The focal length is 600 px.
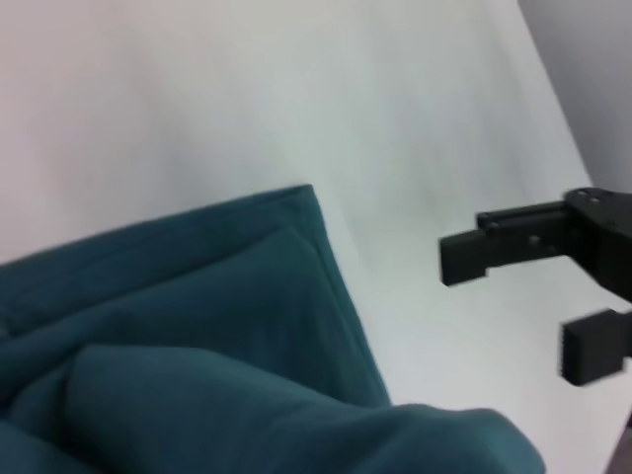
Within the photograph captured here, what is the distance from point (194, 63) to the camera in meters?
0.283

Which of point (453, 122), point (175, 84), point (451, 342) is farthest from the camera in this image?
point (453, 122)

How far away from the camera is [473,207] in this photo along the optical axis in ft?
1.392

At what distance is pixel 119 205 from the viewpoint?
238mm

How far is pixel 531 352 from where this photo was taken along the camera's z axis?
16.81 inches

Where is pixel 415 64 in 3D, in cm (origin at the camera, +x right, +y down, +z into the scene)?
(7.4, -12.3, 42.1)

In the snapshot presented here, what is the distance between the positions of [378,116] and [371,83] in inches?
0.87

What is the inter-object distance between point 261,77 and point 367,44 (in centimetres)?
10.6

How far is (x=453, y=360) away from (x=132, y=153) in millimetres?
223

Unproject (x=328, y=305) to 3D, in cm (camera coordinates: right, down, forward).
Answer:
(0.9, 3.1, 28.3)

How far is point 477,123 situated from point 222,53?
9.28 inches

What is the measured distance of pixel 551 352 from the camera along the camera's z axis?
1.465 feet

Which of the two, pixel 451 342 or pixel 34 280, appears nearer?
pixel 34 280

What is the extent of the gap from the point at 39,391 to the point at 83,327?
0.079 feet

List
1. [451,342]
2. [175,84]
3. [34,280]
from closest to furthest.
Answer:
[34,280] < [175,84] < [451,342]

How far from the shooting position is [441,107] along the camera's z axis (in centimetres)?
43.0

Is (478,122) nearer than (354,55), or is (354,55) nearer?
(354,55)

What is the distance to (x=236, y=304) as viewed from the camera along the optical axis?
0.246m

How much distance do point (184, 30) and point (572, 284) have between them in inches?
14.77

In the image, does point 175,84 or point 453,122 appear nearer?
point 175,84

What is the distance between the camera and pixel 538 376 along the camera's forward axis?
425 millimetres

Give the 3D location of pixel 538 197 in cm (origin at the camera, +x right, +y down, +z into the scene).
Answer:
(18.9, -3.6, 49.9)

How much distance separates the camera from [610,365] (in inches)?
6.51
